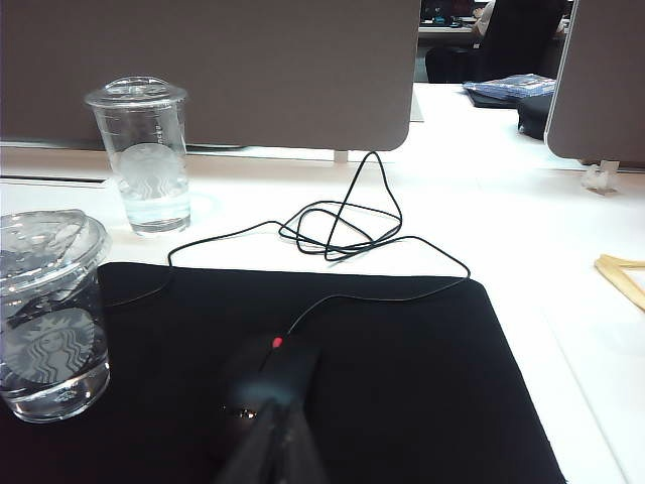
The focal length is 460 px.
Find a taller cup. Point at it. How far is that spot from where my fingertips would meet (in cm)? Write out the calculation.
Where the fingertips would meet: pixel (285, 419), depth ≈ 9.6 cm
Taller cup: pixel (137, 110), depth ≈ 42.6 cm
Ahead = object depth - fingertip depth = 42.6 - 9.6 = 33.0 cm
Right of the fingertips ≈ -16.7 cm
Down from the fingertips ≈ -15.8 cm
Total distance = √(ahead² + right² + down²) = √(33.0² + (-16.7)² + (-15.8)²) = 40.2 cm
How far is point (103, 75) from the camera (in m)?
0.696
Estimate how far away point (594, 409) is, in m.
0.300
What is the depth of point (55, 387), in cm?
26.9
